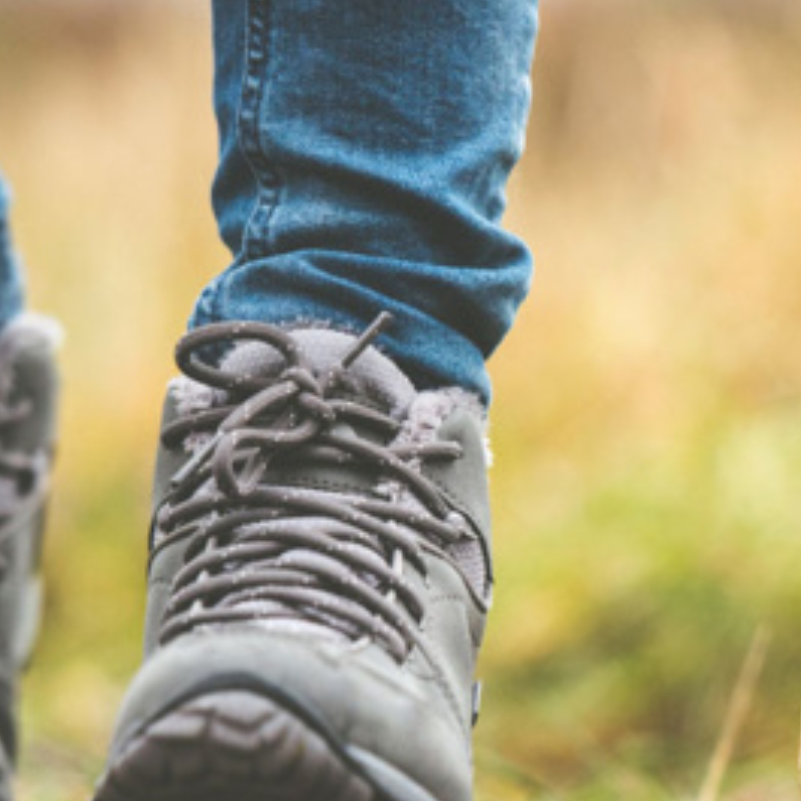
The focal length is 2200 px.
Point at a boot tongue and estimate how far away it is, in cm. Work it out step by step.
Position in the image: (324, 364)
Opposite edges: (182, 382), (409, 379)
Apparent size = √((409 − 182)² + (382 − 379)²) = 227 px
True size ≈ 6.4 cm
Distance from the camera = focal length × true size ÷ apparent size = 2200 × 6.4 ÷ 227 = 62.0 cm
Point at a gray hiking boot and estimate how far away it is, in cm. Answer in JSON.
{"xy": [306, 648], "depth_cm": 55.7}
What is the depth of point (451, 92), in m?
0.620
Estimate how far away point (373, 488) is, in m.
0.614
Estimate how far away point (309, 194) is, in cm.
62.2
